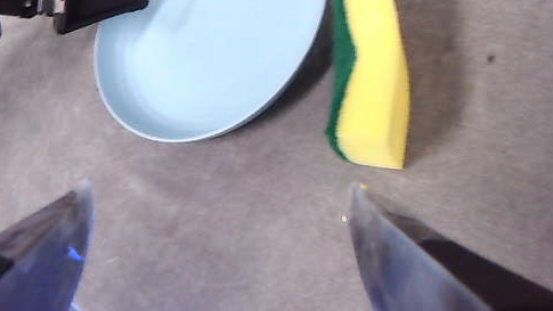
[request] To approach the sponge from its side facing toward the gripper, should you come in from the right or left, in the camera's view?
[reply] Left.
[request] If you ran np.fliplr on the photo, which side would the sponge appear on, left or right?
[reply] Left.
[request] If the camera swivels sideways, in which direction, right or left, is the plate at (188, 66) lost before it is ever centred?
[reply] Right.
